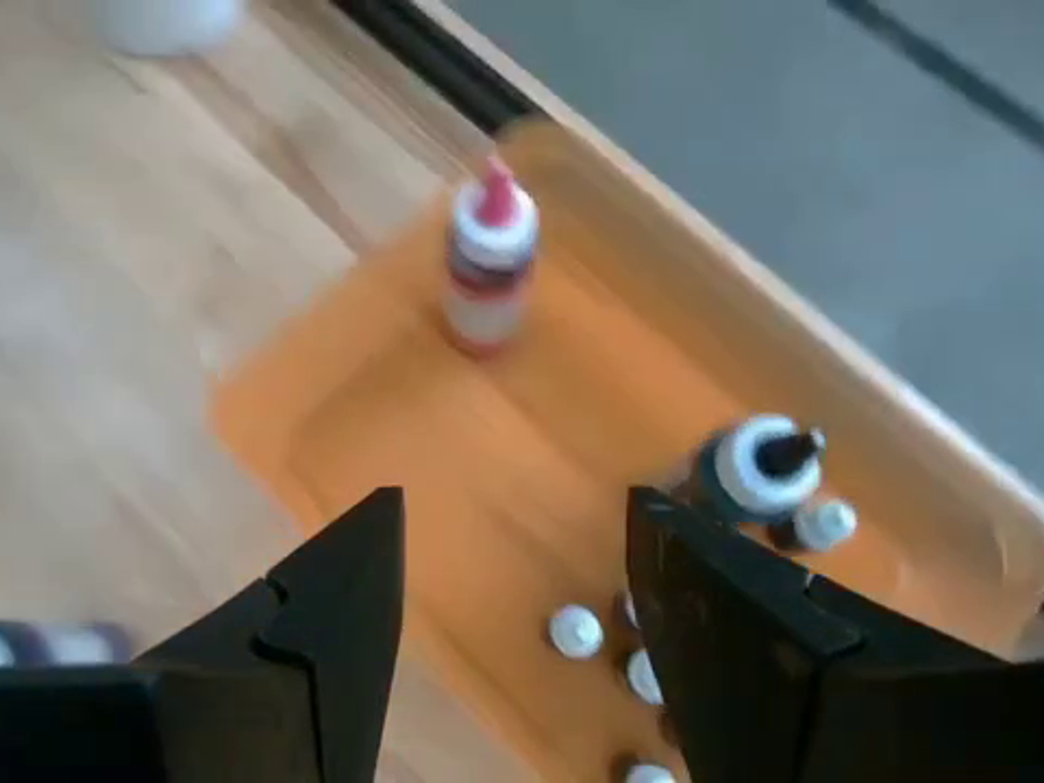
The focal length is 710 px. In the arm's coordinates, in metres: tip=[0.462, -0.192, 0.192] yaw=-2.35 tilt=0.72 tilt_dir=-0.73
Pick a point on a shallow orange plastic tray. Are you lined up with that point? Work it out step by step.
Shallow orange plastic tray: at (673, 344)
Spot straight below the gripper: (499, 602)
Error right in the image ≈ 0.083 m
Error up in the image ≈ 0.115 m
Image right, in the arm's axes = (cos(yaw), sin(yaw)) = (cos(-2.35), sin(-2.35)) = (-0.703, -0.711)
Image up, in the arm's axes = (-sin(yaw), cos(yaw)) = (0.711, -0.703)
Move = error right × image right + error up × image up = 0.083 × (-0.703, -0.711) + 0.115 × (0.711, -0.703) = (0.023, -0.140) m
Goal = tip + move = (0.462, -0.192) + (0.023, -0.140) = (0.485, -0.332) m
Distance to move = √(0.023² + (-0.140)²) = 0.142 m
Lined up (within 0.02 m)? 0.142 ≥ 0.02, so no
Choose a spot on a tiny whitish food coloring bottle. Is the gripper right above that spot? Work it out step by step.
Tiny whitish food coloring bottle: at (494, 231)
Spot straight below the gripper: (499, 602)
Error right in the image ≈ -0.001 m
Error up in the image ≈ 0.113 m
Image right, in the arm's axes = (cos(yaw), sin(yaw)) = (cos(-2.35), sin(-2.35)) = (-0.703, -0.711)
Image up, in the arm's axes = (-sin(yaw), cos(yaw)) = (0.711, -0.703)
Move = error right × image right + error up × image up = -0.001 × (-0.703, -0.711) + 0.113 × (0.711, -0.703) = (0.081, -0.079) m
Goal = tip + move = (0.462, -0.192) + (0.081, -0.079) = (0.543, -0.271) m
Distance to move = √(0.081² + (-0.079)²) = 0.113 m
Lined up (within 0.02 m)? 0.113 ≥ 0.02, so no
